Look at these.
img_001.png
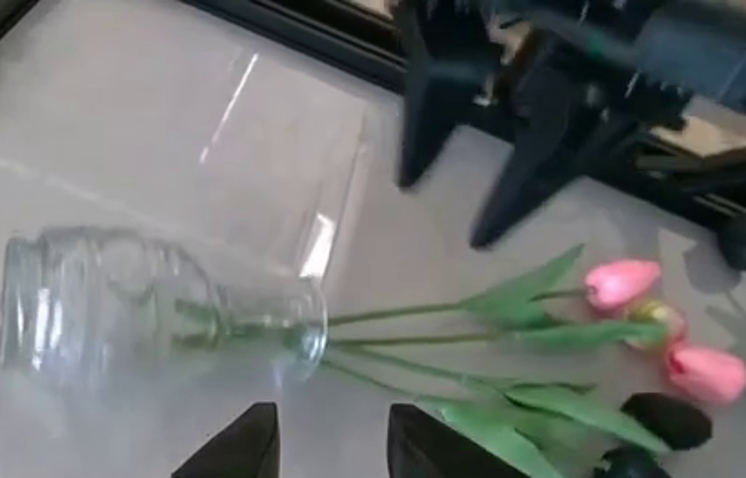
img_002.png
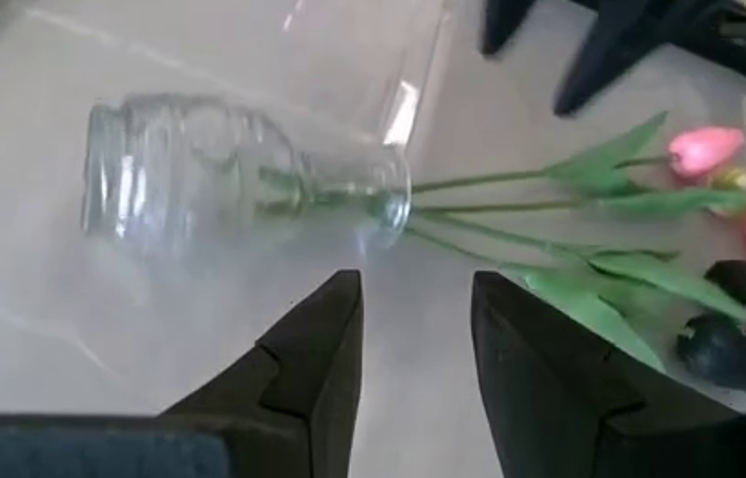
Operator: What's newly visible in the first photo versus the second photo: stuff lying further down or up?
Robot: up
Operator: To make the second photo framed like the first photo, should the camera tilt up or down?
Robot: up
